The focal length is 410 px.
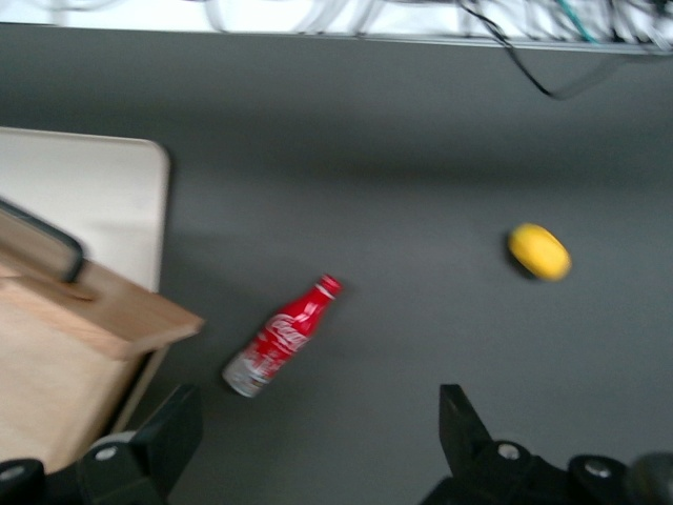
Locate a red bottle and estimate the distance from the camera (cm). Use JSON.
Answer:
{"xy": [280, 339], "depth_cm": 49.6}

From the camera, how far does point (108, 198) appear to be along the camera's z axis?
1.807ft

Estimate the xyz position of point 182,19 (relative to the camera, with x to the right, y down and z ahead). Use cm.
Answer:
(-21.7, -32.0, 54.9)

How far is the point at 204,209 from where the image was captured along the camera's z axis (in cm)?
55.4

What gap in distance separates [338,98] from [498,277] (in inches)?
13.13

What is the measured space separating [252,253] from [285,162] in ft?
0.432

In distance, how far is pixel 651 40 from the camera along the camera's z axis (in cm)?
56.6

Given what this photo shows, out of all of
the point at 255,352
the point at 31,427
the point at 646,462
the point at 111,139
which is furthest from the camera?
the point at 111,139

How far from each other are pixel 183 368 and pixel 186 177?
263 mm

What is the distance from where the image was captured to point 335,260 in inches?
22.00

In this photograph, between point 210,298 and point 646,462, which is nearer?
point 646,462

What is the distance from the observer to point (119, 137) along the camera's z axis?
1.799 ft

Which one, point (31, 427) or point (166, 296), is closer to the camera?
point (31, 427)

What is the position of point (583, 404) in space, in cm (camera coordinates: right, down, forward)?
(34.3, 21.5, 57.0)

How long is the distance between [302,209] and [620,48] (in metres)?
0.501

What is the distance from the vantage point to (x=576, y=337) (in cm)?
56.9

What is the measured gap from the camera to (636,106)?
56.7 cm

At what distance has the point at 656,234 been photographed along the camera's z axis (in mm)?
570
